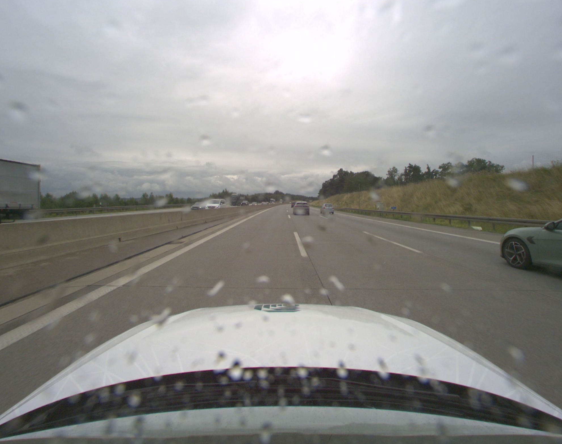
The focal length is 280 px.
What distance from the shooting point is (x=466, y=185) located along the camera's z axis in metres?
28.1

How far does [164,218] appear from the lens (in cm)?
1385

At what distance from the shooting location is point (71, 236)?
26.0 feet

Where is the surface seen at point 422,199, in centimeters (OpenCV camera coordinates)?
(1728, -280, 3413)

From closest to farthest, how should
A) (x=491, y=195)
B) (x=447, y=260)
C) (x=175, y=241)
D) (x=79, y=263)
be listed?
1. (x=79, y=263)
2. (x=447, y=260)
3. (x=175, y=241)
4. (x=491, y=195)

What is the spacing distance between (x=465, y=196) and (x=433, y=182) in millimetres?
9773

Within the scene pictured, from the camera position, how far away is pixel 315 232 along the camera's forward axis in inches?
542

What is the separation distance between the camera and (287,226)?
17.0 metres

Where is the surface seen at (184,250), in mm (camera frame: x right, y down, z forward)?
(-2983, 868, 8509)

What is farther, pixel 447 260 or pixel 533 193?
pixel 533 193

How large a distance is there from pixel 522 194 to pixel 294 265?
21690 millimetres

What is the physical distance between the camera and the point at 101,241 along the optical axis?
902 cm

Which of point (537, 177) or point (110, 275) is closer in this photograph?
point (110, 275)

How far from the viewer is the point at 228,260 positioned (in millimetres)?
7105

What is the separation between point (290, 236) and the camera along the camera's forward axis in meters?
12.1

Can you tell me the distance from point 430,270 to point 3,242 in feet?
31.1

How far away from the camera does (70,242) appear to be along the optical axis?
7812 mm

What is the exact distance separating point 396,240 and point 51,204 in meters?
21.6

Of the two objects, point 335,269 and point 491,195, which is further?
point 491,195

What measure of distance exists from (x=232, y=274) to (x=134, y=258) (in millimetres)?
3426

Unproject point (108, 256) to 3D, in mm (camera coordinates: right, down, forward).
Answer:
(-4775, 939, 7574)

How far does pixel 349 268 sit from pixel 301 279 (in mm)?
1455

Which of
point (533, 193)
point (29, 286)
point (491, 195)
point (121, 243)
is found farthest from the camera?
point (491, 195)
